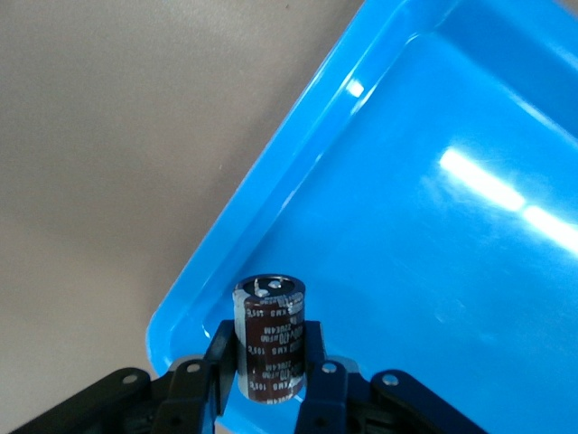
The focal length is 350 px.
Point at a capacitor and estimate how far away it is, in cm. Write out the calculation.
Position in the image: (268, 338)
Opposite edges: (268, 274), (270, 403)
Size in pixels = √((270 − 268)² + (403 − 274)²) = 129 px
Physical size ≈ 5.3 cm
Depth = focal length × physical size / size in pixels = 350 × 5.3 / 129 = 14.4 cm
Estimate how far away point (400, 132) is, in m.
0.178
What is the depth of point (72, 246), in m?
0.222
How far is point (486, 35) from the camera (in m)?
0.155
